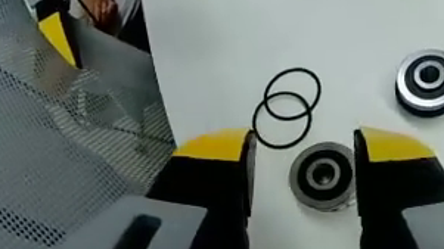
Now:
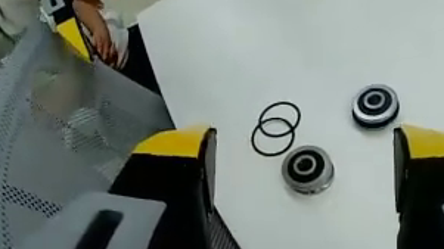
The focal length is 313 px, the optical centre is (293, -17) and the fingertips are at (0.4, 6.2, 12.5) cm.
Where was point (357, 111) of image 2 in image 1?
[404, 90]
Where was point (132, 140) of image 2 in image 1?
[124, 115]
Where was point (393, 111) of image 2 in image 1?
out of view
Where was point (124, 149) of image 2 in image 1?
[116, 125]
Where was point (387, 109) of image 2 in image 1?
out of view
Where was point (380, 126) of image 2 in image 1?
[435, 115]
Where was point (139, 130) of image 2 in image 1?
[130, 100]
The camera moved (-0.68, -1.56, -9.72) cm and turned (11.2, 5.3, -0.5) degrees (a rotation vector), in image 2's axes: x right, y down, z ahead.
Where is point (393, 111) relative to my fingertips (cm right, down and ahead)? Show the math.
In image 1: out of view, so can't triangulate
Estimated depth ≈ 24.8 cm
Right of the camera ≈ 8.7 cm
Down from the camera ≈ 11.1 cm
Offset = (right, down, depth) - fingertips = (8.7, 11.1, 24.8) - (0.4, 6.2, 12.5) = (8.3, 4.9, 12.3) cm
Between the fingers? no
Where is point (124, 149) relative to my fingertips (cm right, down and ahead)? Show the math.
In image 1: (116, 125)
Lens distortion: too large to triangulate
Estimated depth ≈ 25.5 cm
Right of the camera ≈ -17.3 cm
Down from the camera ≈ 17.1 cm
Offset = (right, down, depth) - fingertips = (-17.3, 17.1, 25.5) - (0.4, 6.2, 12.5) = (-17.7, 10.9, 13.0) cm
Between the fingers? no
